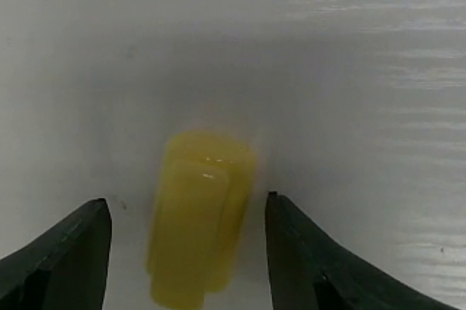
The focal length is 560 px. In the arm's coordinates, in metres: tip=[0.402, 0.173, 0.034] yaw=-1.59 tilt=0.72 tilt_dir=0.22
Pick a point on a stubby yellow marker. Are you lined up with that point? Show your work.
Stubby yellow marker: pixel (208, 167)
Going straight down, the gripper lands at: (187, 209)
Gap right in the picture ≈ 0.007 m
Gap up in the picture ≈ 0.013 m
Picture right, in the arm's axes = (cos(yaw), sin(yaw)) = (cos(-1.59), sin(-1.59)) = (-0.019, -1.000)
Picture up, in the arm's axes = (-sin(yaw), cos(yaw)) = (1.000, -0.019)
Move = gap right × picture right + gap up × picture up = 0.007 × (-0.019, -1.000) + 0.013 × (1.000, -0.019) = (0.013, -0.007) m
New position = tip + move = (0.402, 0.173) + (0.013, -0.007) = (0.415, 0.166) m
Distance to move = √(0.013² + (-0.007)²) = 0.015 m
Lined up (within 0.02 m)? 0.015 < 0.02, so yes
